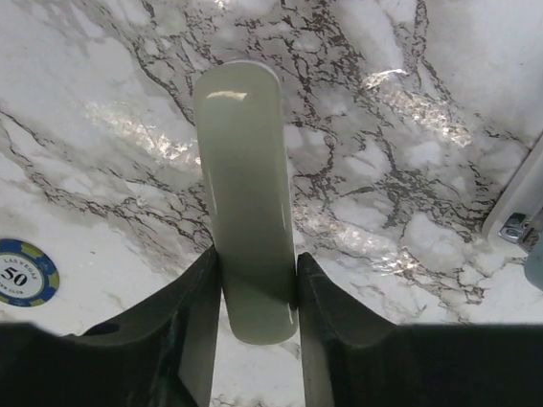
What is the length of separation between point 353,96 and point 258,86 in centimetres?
5.9

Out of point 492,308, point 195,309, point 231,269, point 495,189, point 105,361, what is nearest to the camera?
point 105,361

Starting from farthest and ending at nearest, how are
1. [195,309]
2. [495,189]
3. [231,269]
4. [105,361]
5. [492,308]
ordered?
[492,308] → [495,189] → [231,269] → [195,309] → [105,361]

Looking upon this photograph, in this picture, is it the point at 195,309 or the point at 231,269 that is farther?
the point at 231,269

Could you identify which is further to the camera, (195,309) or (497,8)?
(497,8)

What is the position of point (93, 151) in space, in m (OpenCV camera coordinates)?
(-0.076, -0.022, 0.162)

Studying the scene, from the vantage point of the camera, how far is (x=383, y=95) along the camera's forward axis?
15.2cm

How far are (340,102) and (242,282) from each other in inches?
3.22

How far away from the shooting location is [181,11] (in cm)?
13.9

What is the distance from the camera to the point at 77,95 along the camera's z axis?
0.497 feet

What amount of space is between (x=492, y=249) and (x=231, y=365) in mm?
156

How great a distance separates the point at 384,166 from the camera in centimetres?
16.5

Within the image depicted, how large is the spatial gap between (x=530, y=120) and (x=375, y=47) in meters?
0.075

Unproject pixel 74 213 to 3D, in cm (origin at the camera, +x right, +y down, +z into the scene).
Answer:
(-9.1, 0.4, 17.4)

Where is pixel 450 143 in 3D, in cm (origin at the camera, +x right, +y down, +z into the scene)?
(7.7, -2.6, 16.1)

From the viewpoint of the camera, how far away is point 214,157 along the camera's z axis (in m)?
0.115

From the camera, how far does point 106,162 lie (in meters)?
0.164

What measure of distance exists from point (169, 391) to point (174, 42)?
0.399 feet

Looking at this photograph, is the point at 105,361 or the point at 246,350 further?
the point at 246,350

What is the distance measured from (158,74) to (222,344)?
5.71 inches

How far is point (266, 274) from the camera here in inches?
5.22

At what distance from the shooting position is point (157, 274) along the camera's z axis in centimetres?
18.9

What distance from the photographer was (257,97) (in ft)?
0.356
